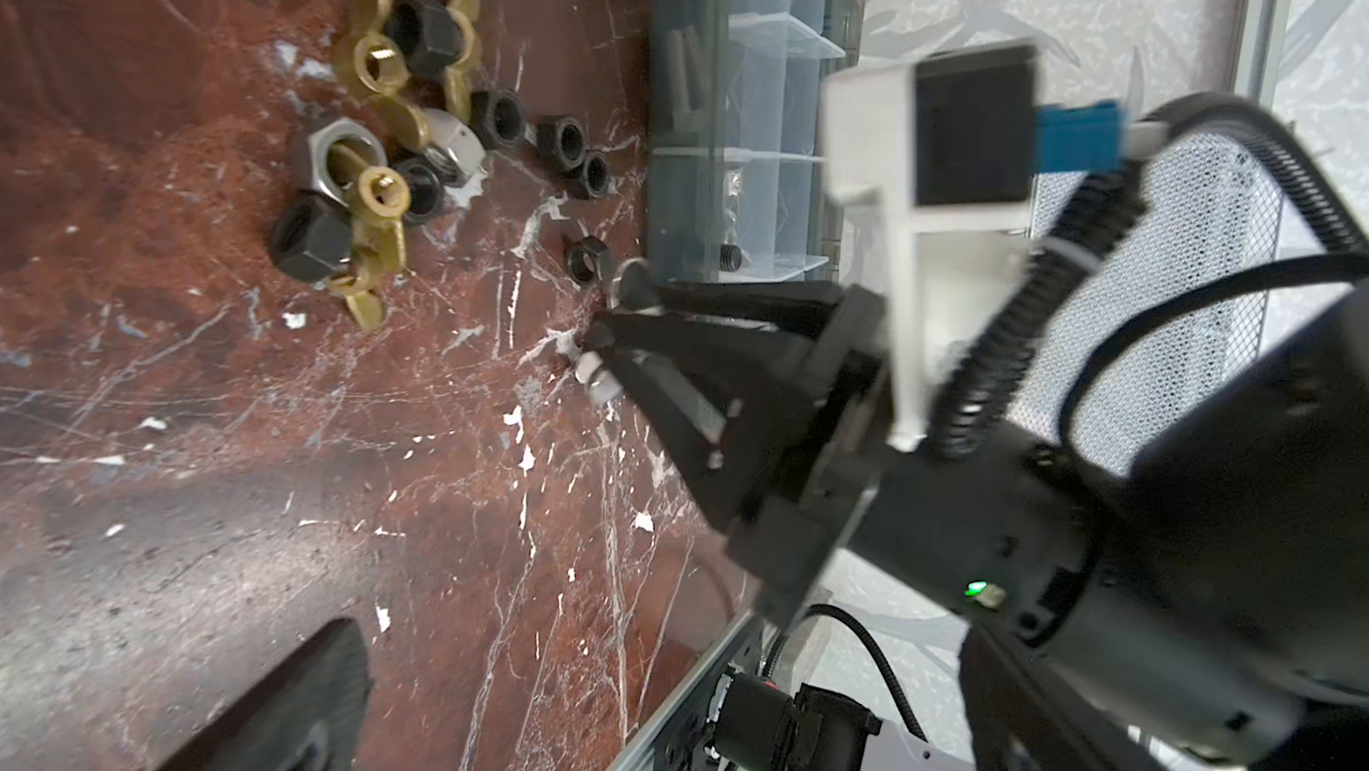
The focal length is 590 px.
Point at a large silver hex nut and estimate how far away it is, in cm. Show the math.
Location: (337, 148)
Opposite edges: (303, 190), (365, 127)
Size in the image = sqrt((365 - 303)^2 + (190 - 127)^2) = 88 px
Physical size ≈ 2.5 cm
Distance from the camera = focal length * physical size / size in the image = 590 * 2.5 / 88 = 16.8 cm
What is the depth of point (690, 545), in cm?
45.2
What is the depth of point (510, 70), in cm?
24.1
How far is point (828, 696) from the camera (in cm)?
49.0
